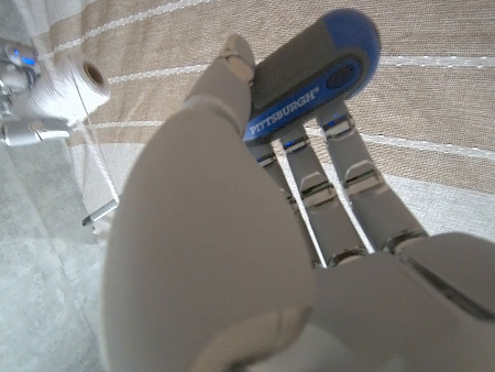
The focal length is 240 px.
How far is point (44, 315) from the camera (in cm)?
96.1
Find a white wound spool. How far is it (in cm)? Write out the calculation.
Pixel: (69, 93)
Edge pixels: (40, 117), (97, 68)
Size in pixels = sqrt((97 - 40)^2 + (117 - 68)^2) = 75 px
Actual size: about 8.0 cm
Depth = focal length * actual size / size in pixels = 240 * 8.0 / 75 = 25.6 cm
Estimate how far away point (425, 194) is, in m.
0.409
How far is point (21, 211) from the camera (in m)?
0.838
